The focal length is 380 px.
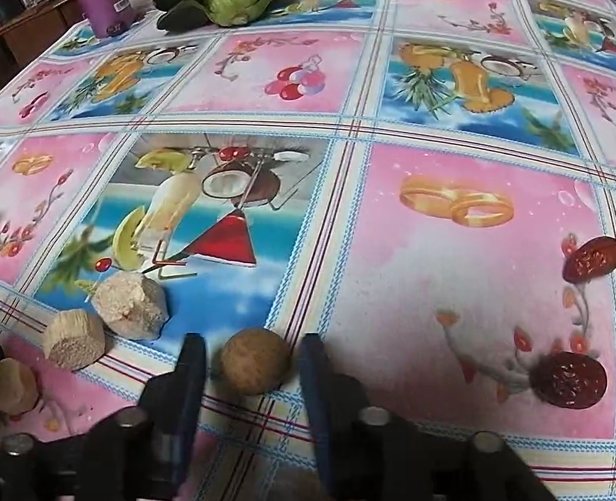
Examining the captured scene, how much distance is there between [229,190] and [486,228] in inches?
4.78

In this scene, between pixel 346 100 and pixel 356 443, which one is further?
pixel 346 100

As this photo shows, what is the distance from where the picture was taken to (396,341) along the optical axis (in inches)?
5.10

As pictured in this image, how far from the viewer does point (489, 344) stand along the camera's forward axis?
12.4 cm

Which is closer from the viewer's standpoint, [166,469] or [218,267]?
[166,469]

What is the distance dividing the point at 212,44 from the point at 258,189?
8.01 inches

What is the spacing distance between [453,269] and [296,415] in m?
0.081

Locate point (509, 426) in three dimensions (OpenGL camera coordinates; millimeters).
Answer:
(70, -58, -106)

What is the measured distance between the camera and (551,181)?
0.164 m

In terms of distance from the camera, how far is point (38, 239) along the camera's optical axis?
0.590ft

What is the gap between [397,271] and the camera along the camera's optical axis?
14.5 centimetres

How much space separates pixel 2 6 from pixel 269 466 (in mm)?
1860

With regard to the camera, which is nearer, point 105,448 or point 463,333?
point 105,448

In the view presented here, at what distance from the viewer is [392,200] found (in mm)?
166

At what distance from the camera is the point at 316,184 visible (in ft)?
0.580

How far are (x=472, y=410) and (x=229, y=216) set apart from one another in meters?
0.130

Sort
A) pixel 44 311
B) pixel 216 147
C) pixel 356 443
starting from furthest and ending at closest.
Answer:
pixel 216 147 → pixel 44 311 → pixel 356 443

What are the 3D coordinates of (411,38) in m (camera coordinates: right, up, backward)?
(0.088, 0.167, -0.263)

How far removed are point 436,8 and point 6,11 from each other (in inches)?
67.81

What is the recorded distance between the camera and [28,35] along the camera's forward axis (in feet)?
3.462

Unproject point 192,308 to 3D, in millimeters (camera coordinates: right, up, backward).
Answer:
(-46, -23, -145)

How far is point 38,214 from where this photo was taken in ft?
0.635

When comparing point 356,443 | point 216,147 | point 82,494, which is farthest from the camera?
point 216,147
